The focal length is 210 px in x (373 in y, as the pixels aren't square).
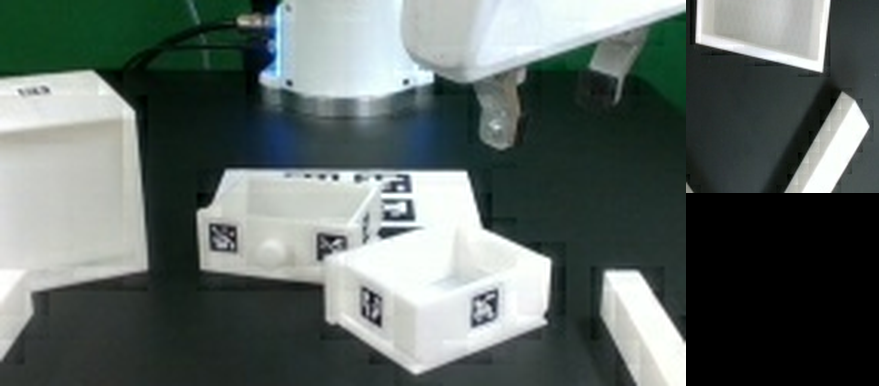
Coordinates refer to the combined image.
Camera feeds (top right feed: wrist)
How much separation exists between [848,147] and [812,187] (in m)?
0.039

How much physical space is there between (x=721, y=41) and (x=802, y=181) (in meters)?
0.105

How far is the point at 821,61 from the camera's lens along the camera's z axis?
6.94 inches

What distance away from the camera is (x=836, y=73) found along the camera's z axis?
22.3 centimetres

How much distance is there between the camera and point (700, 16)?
0.166 meters

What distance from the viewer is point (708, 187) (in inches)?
8.60

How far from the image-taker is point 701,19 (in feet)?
0.548

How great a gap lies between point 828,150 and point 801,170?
34 millimetres

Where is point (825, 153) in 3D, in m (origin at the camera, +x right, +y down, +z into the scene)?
(0.039, 0.029, 0.196)

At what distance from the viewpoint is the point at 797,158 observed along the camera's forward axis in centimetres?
22.6

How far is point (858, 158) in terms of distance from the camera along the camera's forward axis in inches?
9.22

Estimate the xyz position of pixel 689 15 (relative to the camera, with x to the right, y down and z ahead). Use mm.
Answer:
(-90, -44, 202)

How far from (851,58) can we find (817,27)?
0.172 feet

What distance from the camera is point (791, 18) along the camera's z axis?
21.3 centimetres

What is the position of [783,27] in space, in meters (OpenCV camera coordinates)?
(0.001, -0.038, 0.213)

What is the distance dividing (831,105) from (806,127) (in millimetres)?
28

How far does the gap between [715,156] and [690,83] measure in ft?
0.158

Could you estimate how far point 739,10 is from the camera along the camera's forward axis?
0.207 m
